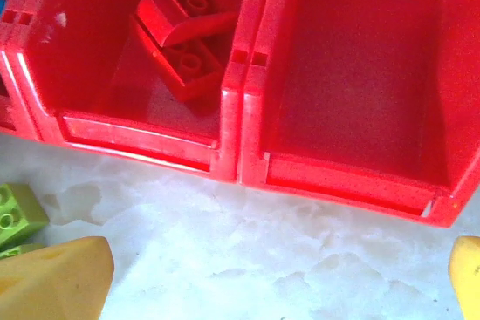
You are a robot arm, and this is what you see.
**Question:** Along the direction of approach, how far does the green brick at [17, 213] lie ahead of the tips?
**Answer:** Projected onto the approach axis, the distance from the fingertips to the green brick at [17, 213] comes to 9.5 centimeters.

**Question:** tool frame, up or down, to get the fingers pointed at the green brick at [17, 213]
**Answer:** To aim directly at the green brick at [17, 213], the end effector must shift, in its own frame, down.

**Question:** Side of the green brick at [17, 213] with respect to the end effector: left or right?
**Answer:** Measured against the claw, the green brick at [17, 213] lies left.

